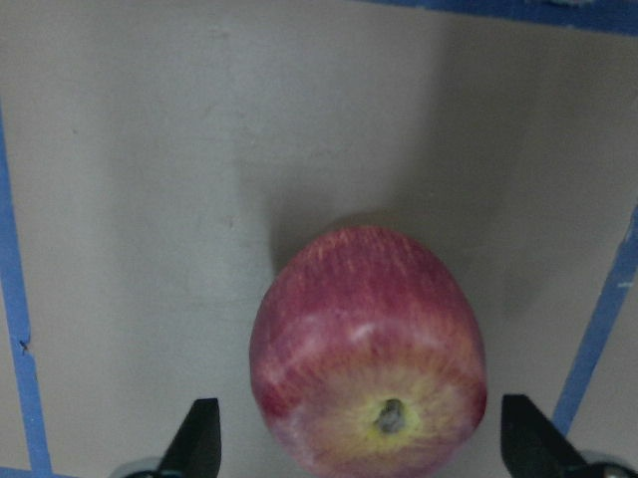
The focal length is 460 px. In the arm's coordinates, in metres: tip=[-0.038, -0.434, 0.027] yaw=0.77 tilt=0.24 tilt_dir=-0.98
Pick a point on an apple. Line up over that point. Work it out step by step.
Apple: pixel (369, 356)
Spot straight below the gripper: (357, 406)
Offset right in the image ≈ 0.002 m
Offset up in the image ≈ 0.040 m
Image right, in the arm's axes = (cos(yaw), sin(yaw)) = (cos(0.77), sin(0.77)) = (0.718, 0.696)
Image up, in the arm's axes = (-sin(yaw), cos(yaw)) = (-0.696, 0.718)
Move = offset right × image right + offset up × image up = 0.002 × (0.718, 0.696) + 0.040 × (-0.696, 0.718) = (-0.026, 0.030) m
Target = tip + move = (-0.038, -0.434) + (-0.026, 0.030) = (-0.064, -0.404) m
Length of the move = √((-0.026)² + 0.030²) = 0.040 m
Lined up before the move (within 0.02 m)? 0.040 ≥ 0.02, so no
